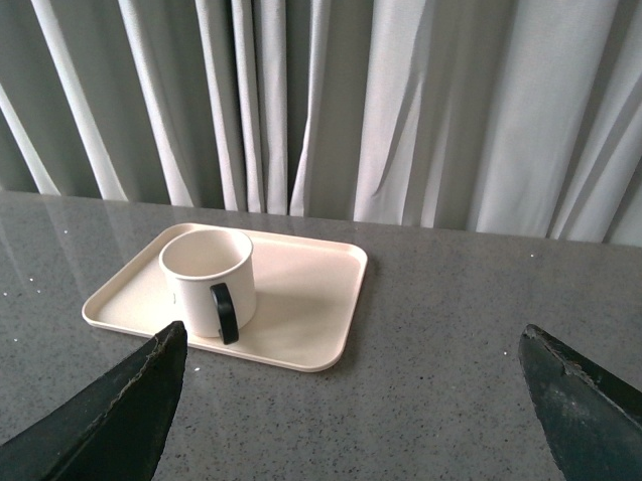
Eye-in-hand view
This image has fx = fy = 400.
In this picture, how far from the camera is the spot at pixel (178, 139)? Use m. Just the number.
0.632
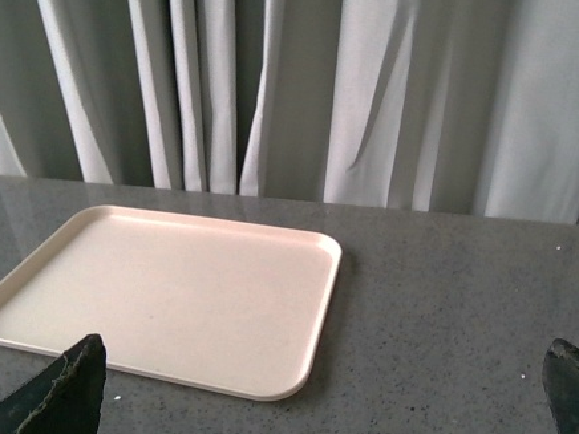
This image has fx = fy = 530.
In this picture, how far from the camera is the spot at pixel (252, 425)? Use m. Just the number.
0.367
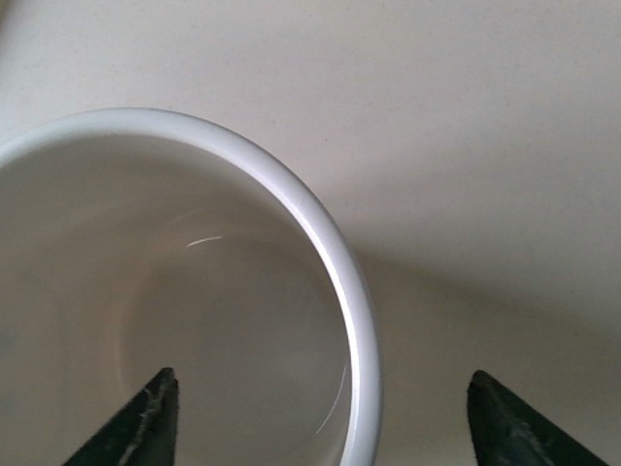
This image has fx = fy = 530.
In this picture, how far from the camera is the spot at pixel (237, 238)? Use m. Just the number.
0.174
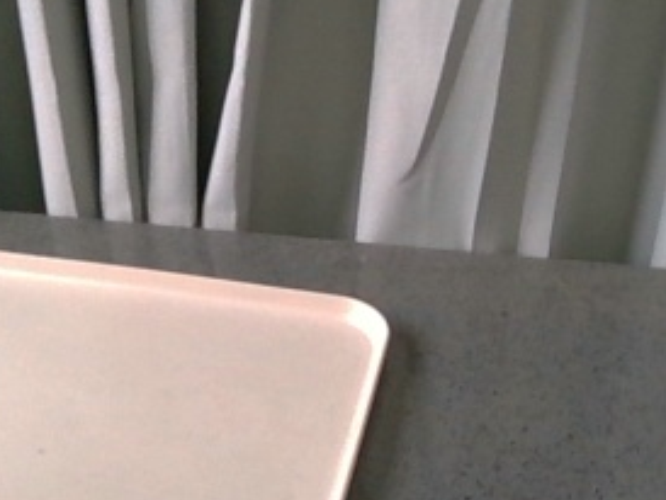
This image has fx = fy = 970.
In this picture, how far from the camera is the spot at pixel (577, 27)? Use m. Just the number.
0.557
